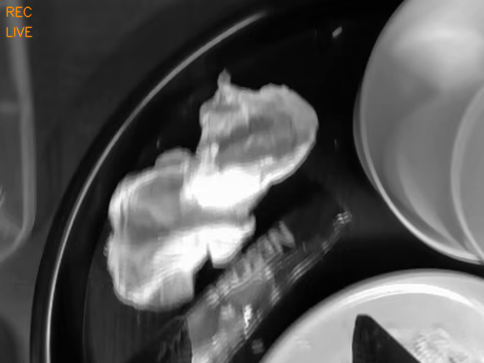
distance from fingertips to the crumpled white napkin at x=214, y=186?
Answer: The crumpled white napkin at x=214, y=186 sits 8.8 cm from the gripper's fingertips.
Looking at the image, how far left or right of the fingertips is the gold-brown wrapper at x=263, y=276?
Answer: The lateral move that lines the hand up with the gold-brown wrapper at x=263, y=276 is 0.5 cm left.
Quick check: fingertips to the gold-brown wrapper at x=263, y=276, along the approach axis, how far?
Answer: Projected onto the approach axis, the distance from the fingertips to the gold-brown wrapper at x=263, y=276 comes to 8.6 cm.
